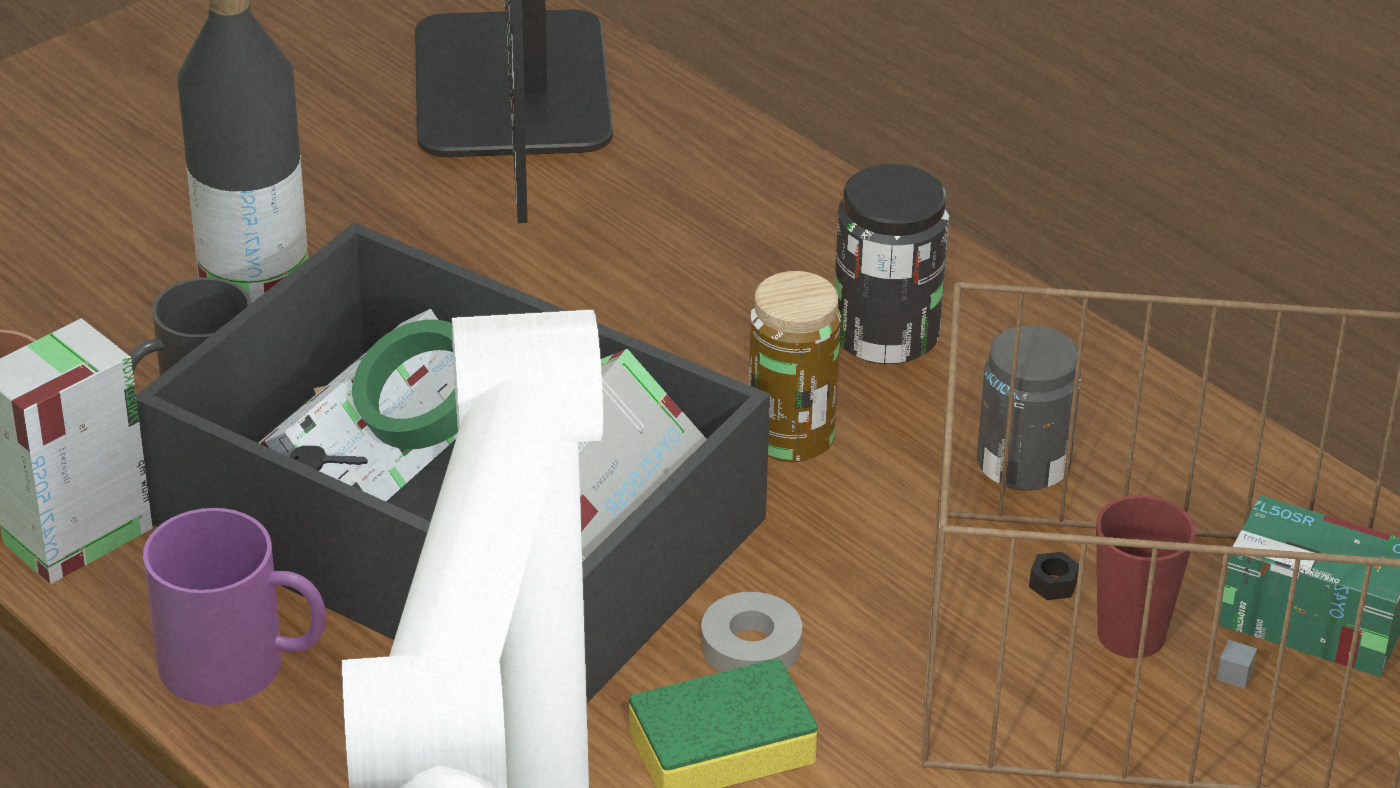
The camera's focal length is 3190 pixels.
The jar located at (891, 263) is farther from the camera than pixel (429, 535) by 76 centimeters.
Pixel (423, 16) is farther from the camera than pixel (190, 503) by 59 centimeters.
Pixel (567, 241) is farther from the camera than the box located at (1316, 586) by 42 centimeters.
The camera is separated from pixel (1383, 651) by 225 centimeters.
The direct distance between pixel (567, 241) and the box located at (1316, 586) works out to 73 centimeters.
